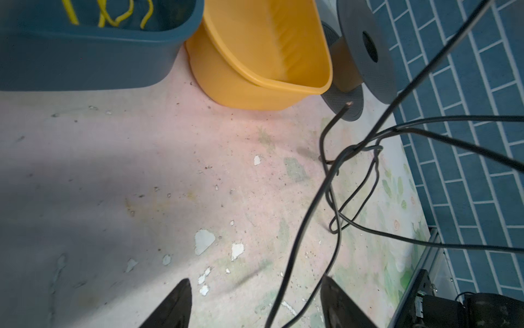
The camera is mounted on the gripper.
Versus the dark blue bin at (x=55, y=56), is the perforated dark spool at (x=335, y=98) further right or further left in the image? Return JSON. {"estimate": "right"}
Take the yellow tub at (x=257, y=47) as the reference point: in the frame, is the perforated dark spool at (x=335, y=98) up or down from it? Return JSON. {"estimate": "down"}
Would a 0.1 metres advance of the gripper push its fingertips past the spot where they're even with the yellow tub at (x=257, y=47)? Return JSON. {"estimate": false}
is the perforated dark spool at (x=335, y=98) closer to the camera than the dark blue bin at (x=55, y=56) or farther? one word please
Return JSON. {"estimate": "farther"}
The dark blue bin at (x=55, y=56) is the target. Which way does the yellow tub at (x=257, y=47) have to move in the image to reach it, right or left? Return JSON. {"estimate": "left"}
